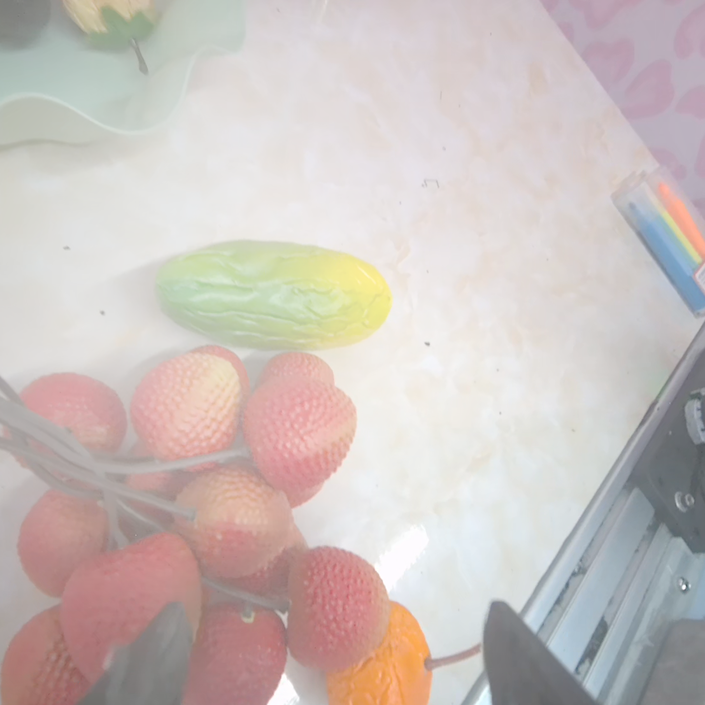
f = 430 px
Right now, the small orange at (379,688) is 3in from the gripper tips.
